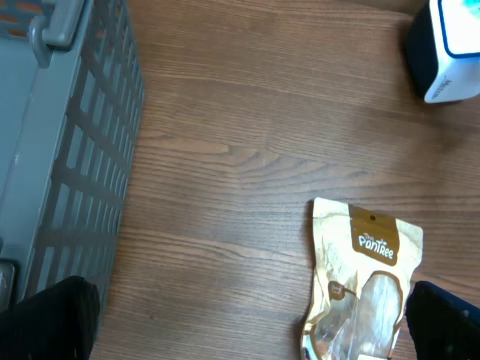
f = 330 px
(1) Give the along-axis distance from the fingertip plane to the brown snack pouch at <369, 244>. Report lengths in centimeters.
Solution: 23
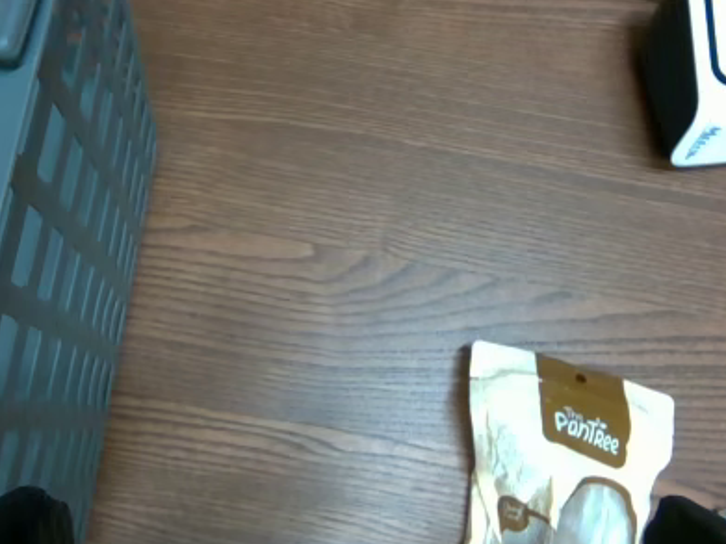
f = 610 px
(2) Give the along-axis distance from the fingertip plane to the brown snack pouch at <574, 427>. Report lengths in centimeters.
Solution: 23
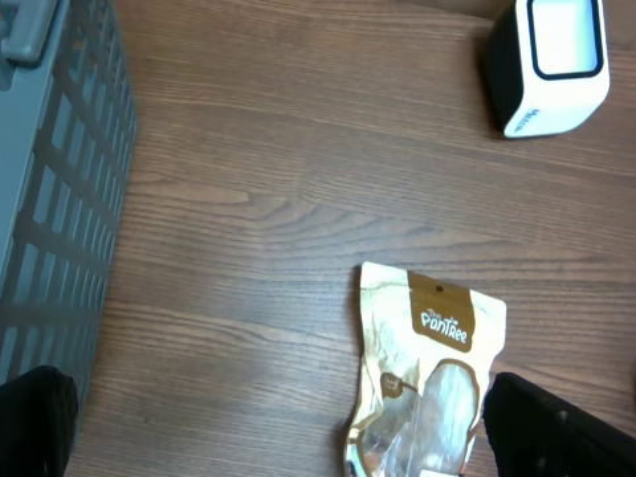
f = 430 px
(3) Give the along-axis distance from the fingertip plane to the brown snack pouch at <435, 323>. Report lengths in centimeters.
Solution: 23
